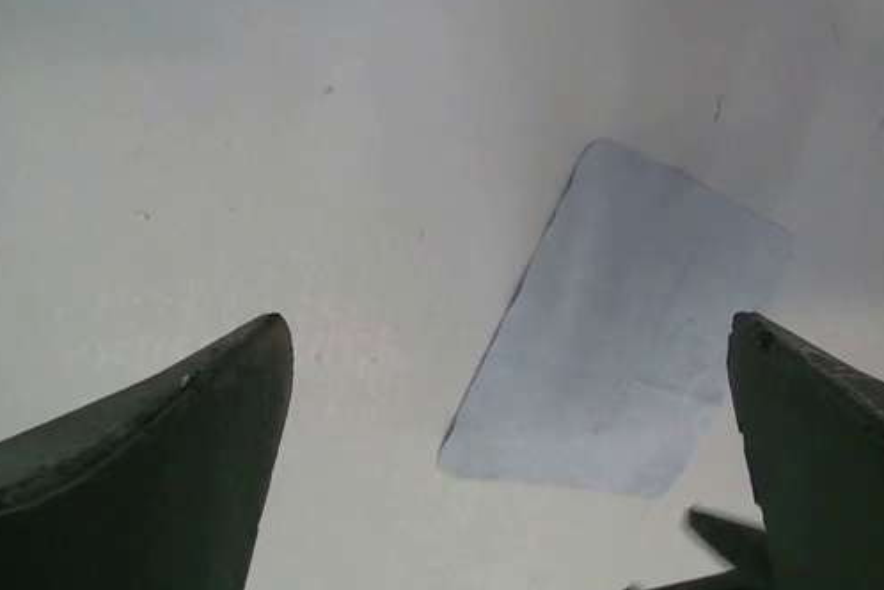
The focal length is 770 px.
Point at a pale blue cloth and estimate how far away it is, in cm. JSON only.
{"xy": [599, 386], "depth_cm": 31.5}
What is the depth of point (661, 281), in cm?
31.3
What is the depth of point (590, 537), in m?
0.347
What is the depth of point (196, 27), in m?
0.197
